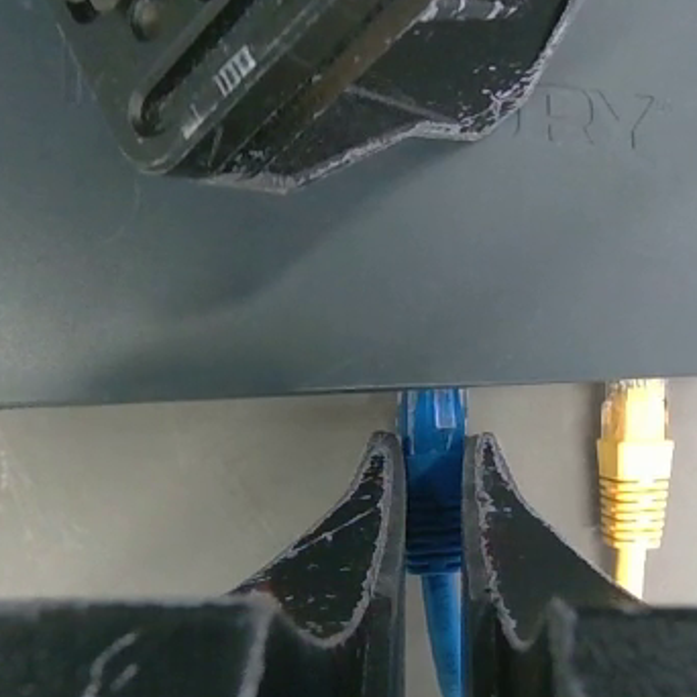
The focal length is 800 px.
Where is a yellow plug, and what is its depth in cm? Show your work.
Location: (634, 449)
Endpoints: (600, 488), (667, 488)
Span in the image = 667 - 600 = 67 px
Real span ≈ 1.4 cm
Depth = focal length * real span / span in the image = 800 * 1.4 / 67 = 16.7 cm
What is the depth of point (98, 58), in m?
0.069
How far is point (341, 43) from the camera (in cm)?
6.7
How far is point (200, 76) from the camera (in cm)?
6.7
